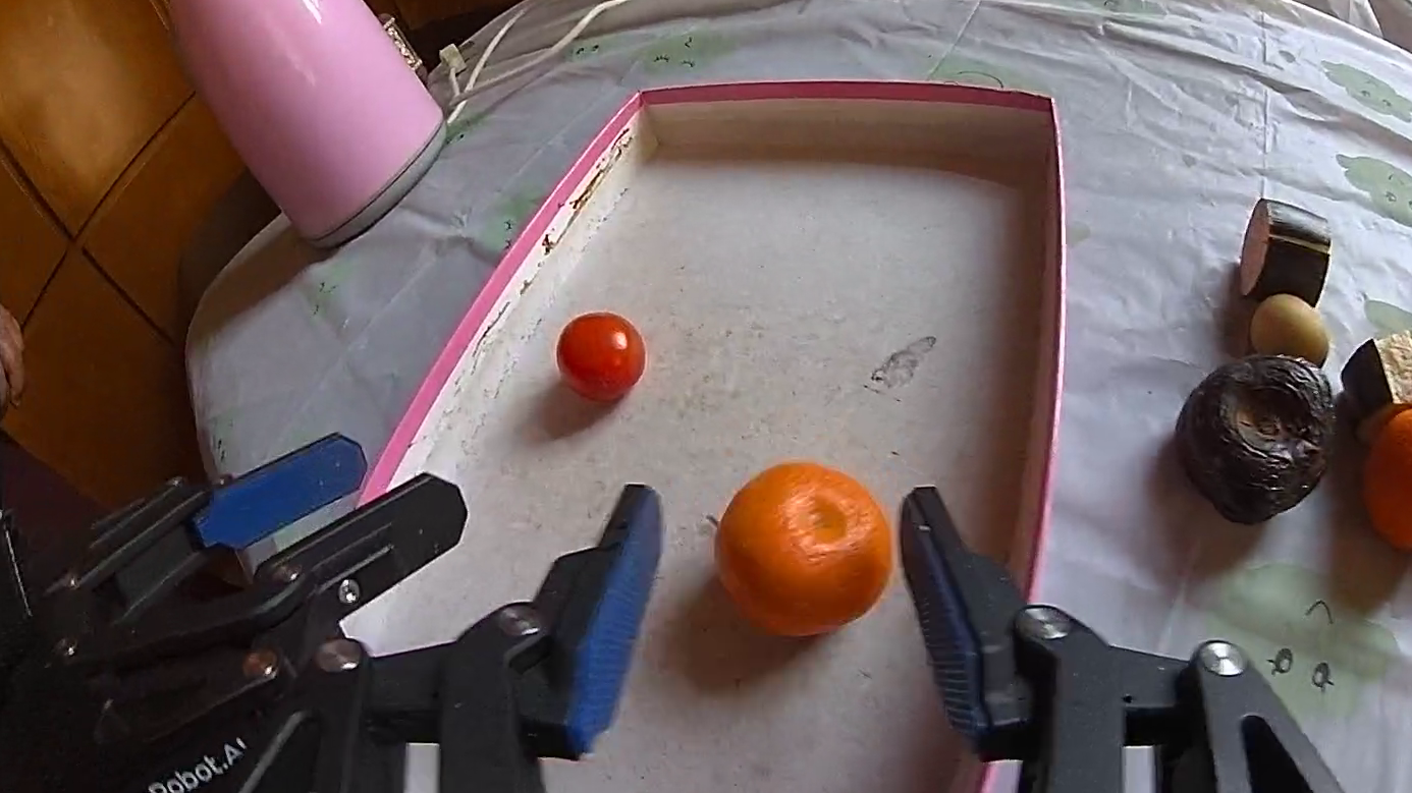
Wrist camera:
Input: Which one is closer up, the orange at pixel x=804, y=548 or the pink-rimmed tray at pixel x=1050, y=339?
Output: The orange
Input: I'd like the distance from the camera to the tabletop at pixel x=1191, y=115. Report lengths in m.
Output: About 0.228 m
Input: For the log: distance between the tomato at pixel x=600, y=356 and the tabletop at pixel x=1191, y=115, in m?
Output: About 0.269 m
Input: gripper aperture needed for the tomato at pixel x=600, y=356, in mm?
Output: About 30 mm
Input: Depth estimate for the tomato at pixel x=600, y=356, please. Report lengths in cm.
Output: About 18.7 cm
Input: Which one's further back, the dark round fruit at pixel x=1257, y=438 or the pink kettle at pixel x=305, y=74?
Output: The pink kettle
